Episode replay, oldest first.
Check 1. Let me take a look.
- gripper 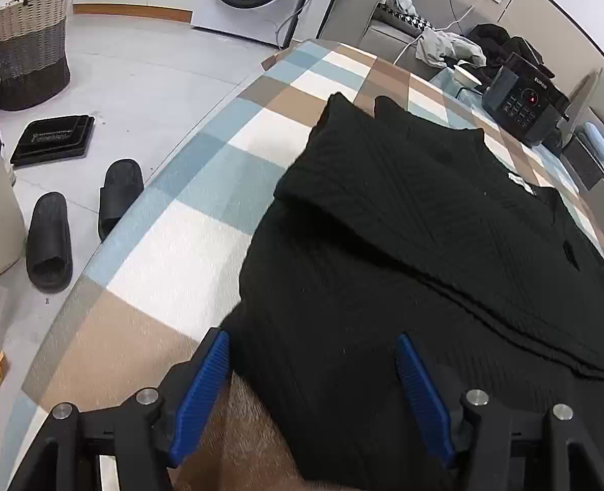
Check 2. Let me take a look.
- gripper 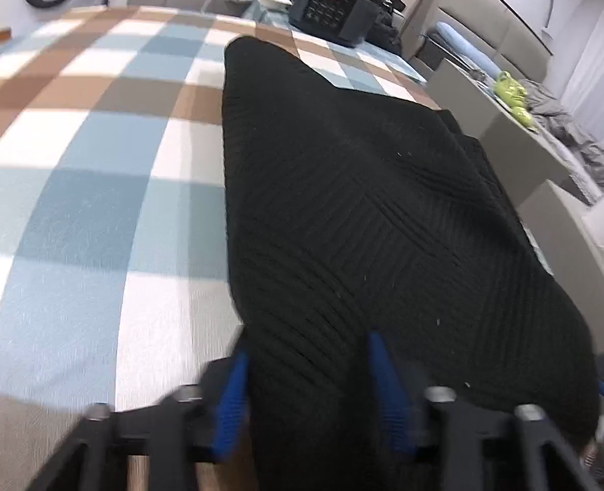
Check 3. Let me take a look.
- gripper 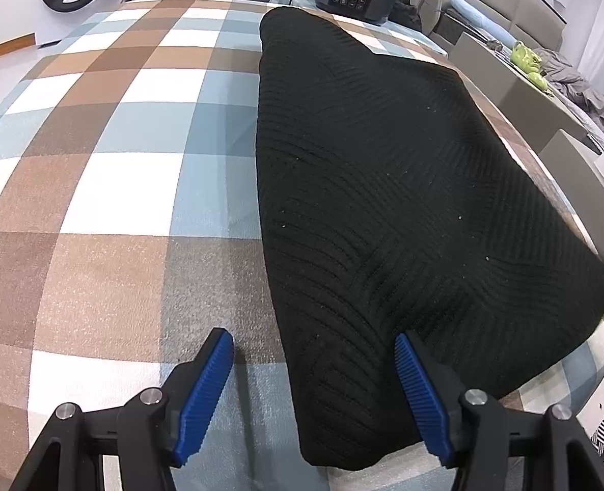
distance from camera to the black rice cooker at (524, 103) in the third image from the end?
The estimated depth of the black rice cooker at (524, 103) in the third image from the end from the camera is 71.0 centimetres.

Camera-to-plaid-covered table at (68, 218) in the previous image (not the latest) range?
Along the camera's viewing axis, the plaid-covered table at (68, 218) in the previous image (not the latest) is 12.1 centimetres out.

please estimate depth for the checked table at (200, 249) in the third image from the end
The depth of the checked table at (200, 249) in the third image from the end is 15.0 centimetres.

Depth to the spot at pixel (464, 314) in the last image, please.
In camera coordinates, the spot at pixel (464, 314) in the last image has a depth of 13.5 centimetres.

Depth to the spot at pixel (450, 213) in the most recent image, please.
The z-distance from the camera to the spot at pixel (450, 213) in the most recent image is 17.6 centimetres.

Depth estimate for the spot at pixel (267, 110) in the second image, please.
In camera coordinates, the spot at pixel (267, 110) in the second image has a depth of 18.0 centimetres.

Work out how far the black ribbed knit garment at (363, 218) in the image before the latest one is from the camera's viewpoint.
The distance between the lens and the black ribbed knit garment at (363, 218) in the image before the latest one is 15.4 centimetres.

